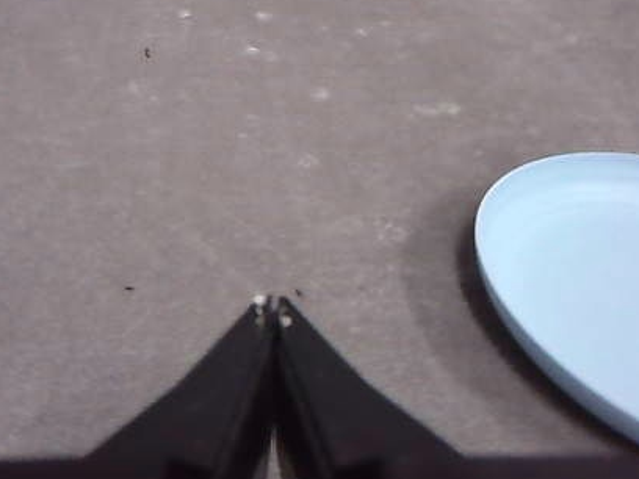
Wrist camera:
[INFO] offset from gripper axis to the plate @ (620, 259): right 16.7 cm, down 8.7 cm
